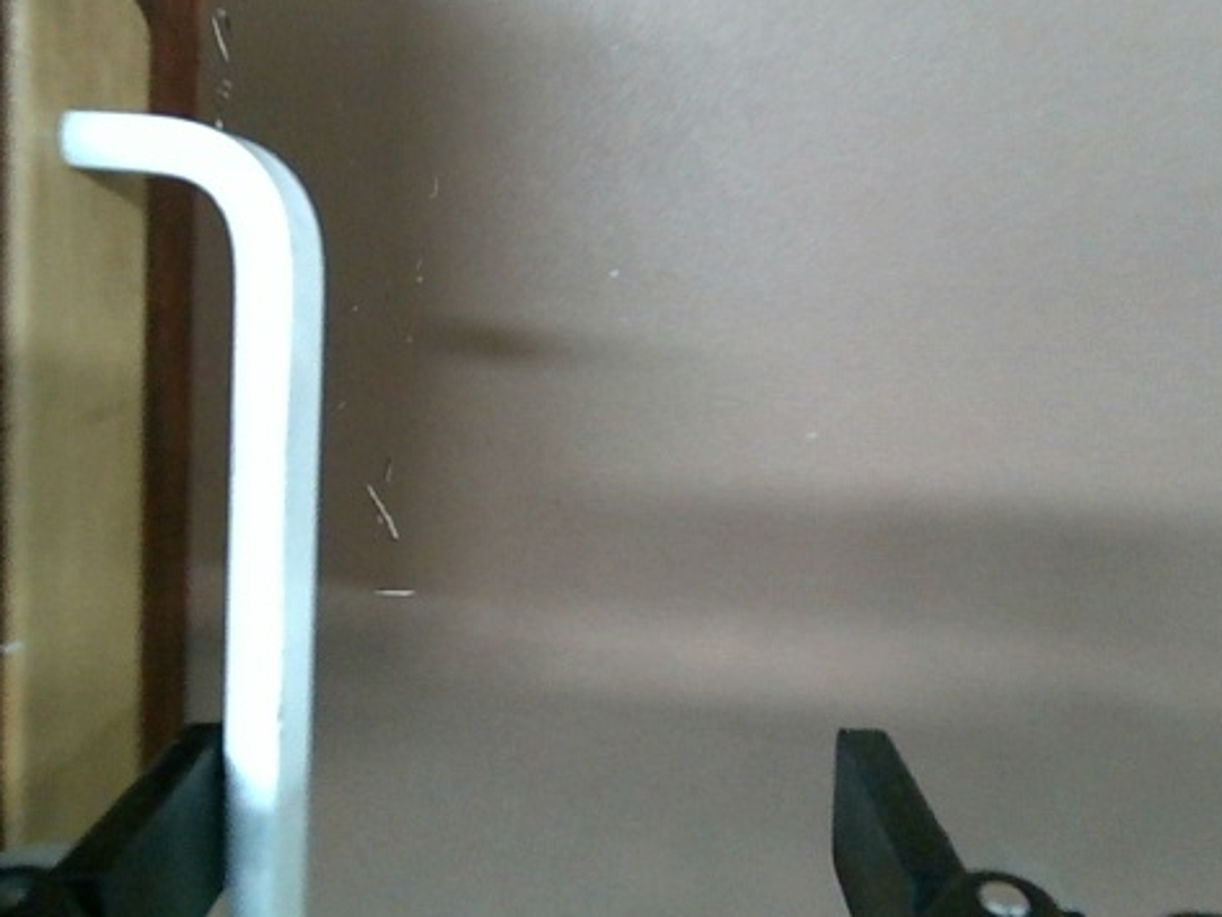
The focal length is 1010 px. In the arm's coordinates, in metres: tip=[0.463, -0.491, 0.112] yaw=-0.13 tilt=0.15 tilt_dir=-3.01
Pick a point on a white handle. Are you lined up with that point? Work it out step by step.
White handle: at (267, 211)
Going straight down, the gripper lands at: (628, 543)
Offset right in the picture ~ -0.029 m
Offset up in the picture ~ 0.087 m
Picture right, in the arm's axes = (cos(yaw), sin(yaw)) = (cos(-0.13), sin(-0.13)) = (0.992, -0.130)
Picture up, in the arm's axes = (-sin(yaw), cos(yaw)) = (0.130, 0.992)
Move = offset right * picture right + offset up * picture up = -0.029 * (0.992, -0.130) + 0.087 * (0.130, 0.992) = (-0.017, 0.090) m
Goal = tip + move = (0.463, -0.491) + (-0.017, 0.090) = (0.446, -0.401) m
Length of the move = sqrt((-0.017)**2 + 0.090**2) = 0.092 m
Lined up (within 0.02 m)? 0.092 >= 0.02, so no
